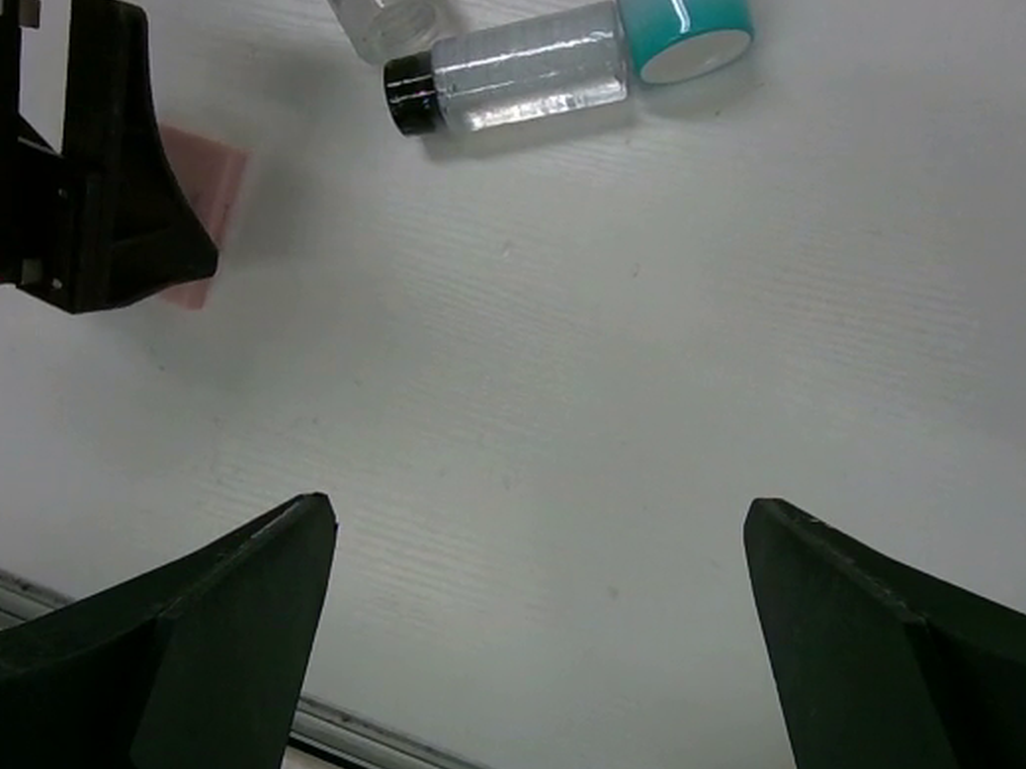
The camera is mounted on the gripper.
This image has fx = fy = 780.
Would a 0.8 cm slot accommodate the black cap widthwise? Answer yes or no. no
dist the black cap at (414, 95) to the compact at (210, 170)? 10.9 cm
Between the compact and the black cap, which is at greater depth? the compact
